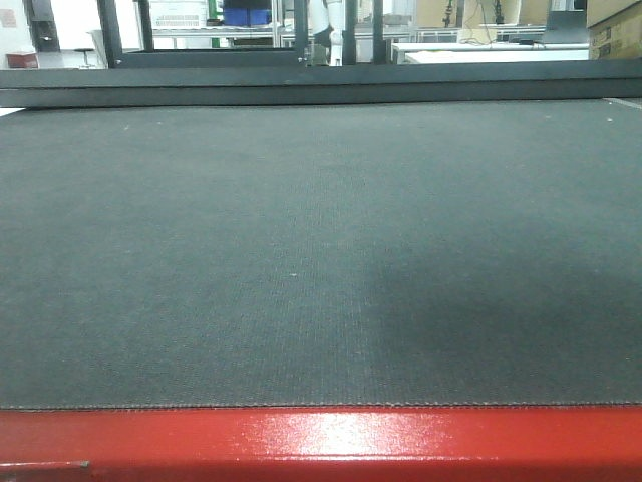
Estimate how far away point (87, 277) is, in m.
0.392
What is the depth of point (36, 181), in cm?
63.3
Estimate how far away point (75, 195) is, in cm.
57.3
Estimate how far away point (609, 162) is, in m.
0.646
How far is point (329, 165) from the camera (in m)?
0.679
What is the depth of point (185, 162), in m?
0.695
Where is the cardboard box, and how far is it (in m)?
(613, 28), 1.100 m
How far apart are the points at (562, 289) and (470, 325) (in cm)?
8.7
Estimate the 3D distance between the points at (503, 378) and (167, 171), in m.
0.522
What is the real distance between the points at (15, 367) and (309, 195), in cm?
34.7
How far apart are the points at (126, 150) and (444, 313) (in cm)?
60.1
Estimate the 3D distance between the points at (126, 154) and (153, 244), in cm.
35.2
